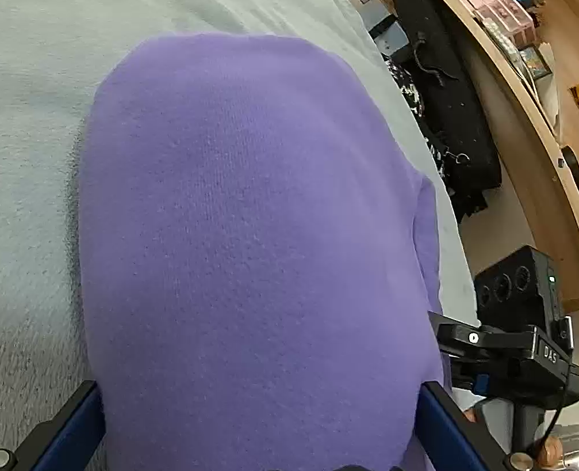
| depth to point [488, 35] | 77.3 cm |
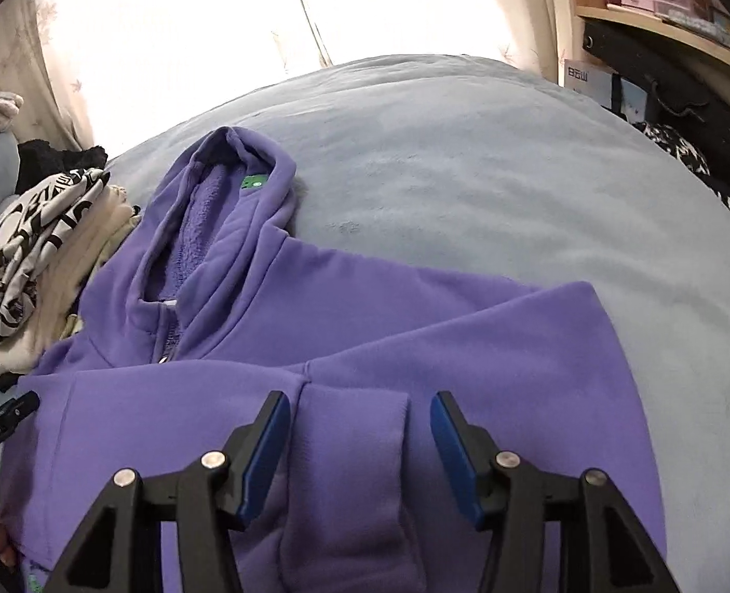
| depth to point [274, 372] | 14.2 cm |
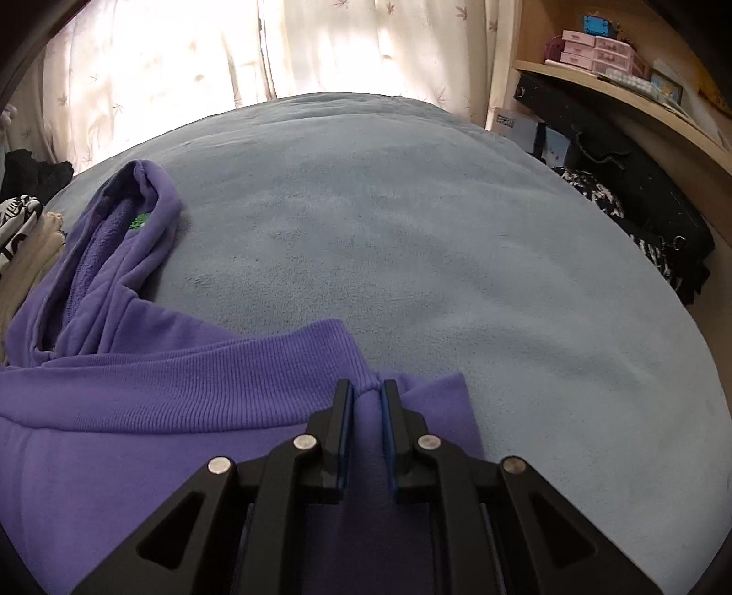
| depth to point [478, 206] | 24.6 cm |
